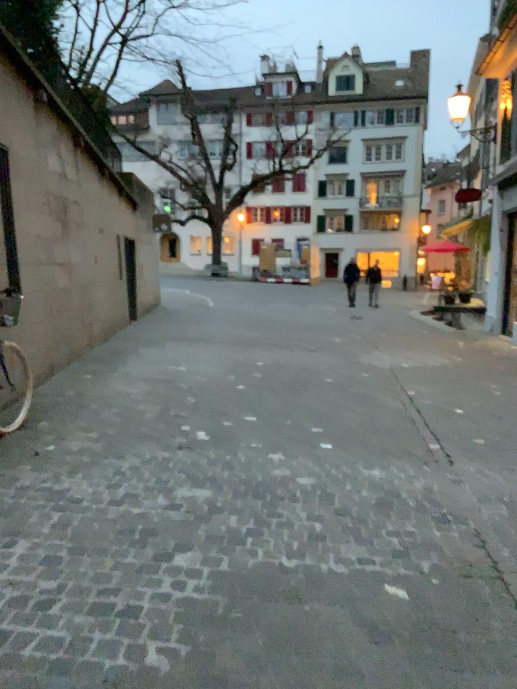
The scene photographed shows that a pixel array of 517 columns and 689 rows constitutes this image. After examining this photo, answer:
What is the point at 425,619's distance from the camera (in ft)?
7.38

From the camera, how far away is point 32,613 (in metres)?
2.19

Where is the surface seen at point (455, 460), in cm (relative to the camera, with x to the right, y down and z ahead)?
(143, 89, 418)

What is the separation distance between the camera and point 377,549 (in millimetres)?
2801

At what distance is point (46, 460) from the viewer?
3814 millimetres

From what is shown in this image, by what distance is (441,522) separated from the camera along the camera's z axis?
10.3ft

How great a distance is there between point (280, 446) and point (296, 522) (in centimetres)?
127

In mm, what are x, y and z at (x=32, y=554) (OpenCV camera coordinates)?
(-1019, 985, 2607)

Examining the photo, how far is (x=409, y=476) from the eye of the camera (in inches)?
151

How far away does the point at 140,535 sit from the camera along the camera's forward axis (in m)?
2.82

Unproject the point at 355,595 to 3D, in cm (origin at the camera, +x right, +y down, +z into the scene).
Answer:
(41, 107, 240)

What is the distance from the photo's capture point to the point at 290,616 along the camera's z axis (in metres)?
2.24

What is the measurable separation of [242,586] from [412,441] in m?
2.52

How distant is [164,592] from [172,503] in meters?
0.88

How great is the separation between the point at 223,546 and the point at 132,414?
2.44 metres

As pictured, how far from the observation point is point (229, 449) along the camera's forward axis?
4.21 m
